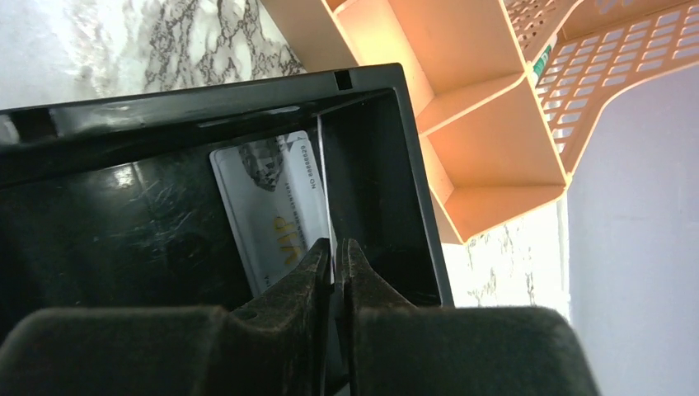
- Estimate the distance from the camera to the point at x=276, y=122. [metres] Reply in plain English.
- Looks like 0.158 meters.
- farther from camera: the point at x=171, y=30 or the point at x=496, y=366? Reply in plain English.
- The point at x=171, y=30 lies farther out.
- The point at x=84, y=129 is how far from the camera? [metres] Reply in plain English.
- It's about 0.084 meters away.
- From the viewpoint of this shot, is the point at x=129, y=39 under 0.4 meters away?
- Yes
- Depth comparison between the point at x=328, y=106 and the point at x=382, y=338: which is farther? Reply in plain English.
- The point at x=328, y=106 is farther.
- Distance, the point at x=276, y=122 to the point at x=84, y=129? [metres] Reply in plain English.
- Roughly 0.082 meters in a straight line.
- Measure the straight-line distance from the point at x=496, y=366 to the point at x=328, y=106. [metres] Reply in plain English.
- Somewhere around 0.133 meters.
- What distance separates the point at x=129, y=39 from the point at x=171, y=30? [metres] Reply in plain English.
- That's roughly 0.019 meters.
